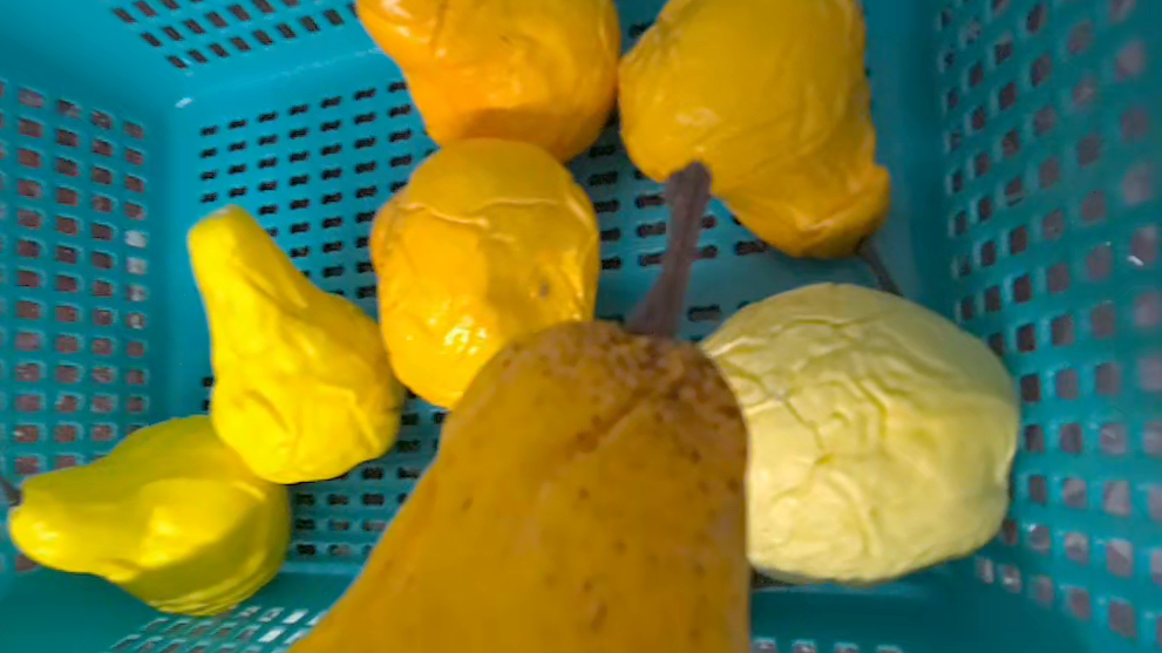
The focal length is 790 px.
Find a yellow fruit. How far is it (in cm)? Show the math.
Location: (742, 76)
Endpoints: (622, 130), (868, 90)
Size in the image = √((868 − 622)² + (130 − 90)²) = 249 px
Physical size ≈ 6.0 cm
Depth = focal length × physical size ÷ size in the image = 790 × 6.0 ÷ 249 = 19.0 cm
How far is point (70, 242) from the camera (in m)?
0.302
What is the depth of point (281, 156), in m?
0.319
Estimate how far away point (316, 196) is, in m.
0.311
